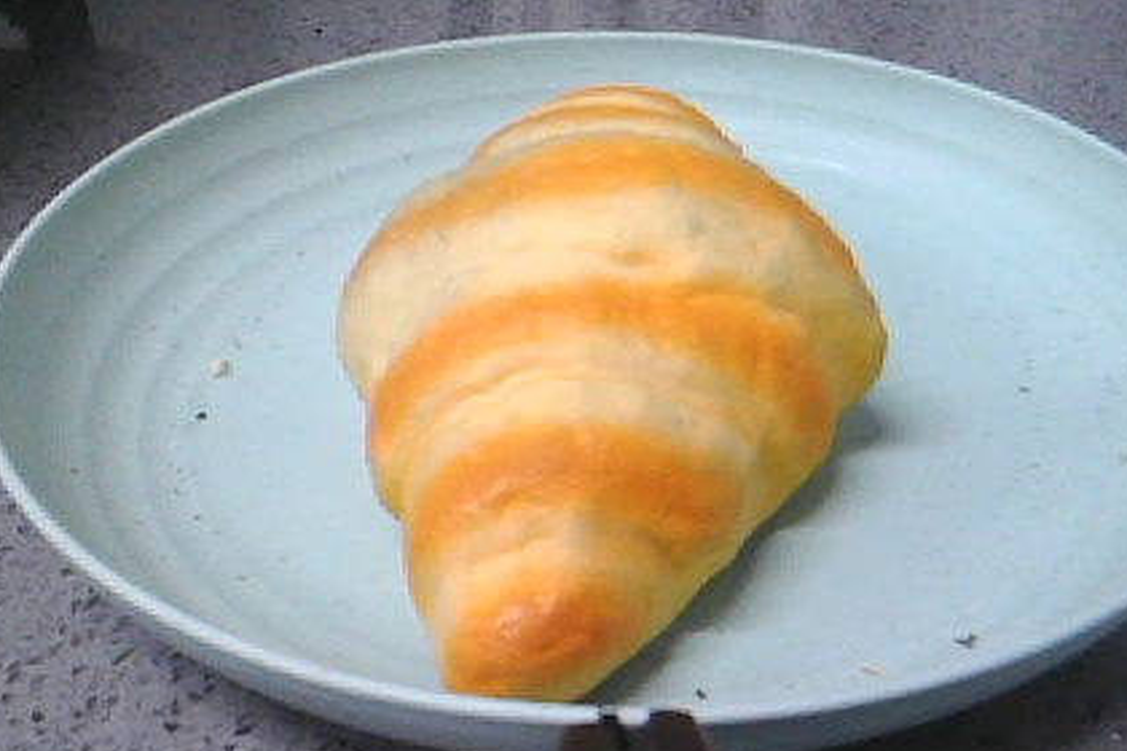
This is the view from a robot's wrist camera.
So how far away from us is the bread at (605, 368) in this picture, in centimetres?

Looks like 17.5 cm.

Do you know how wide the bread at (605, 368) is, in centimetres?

Close to 7.6 cm.

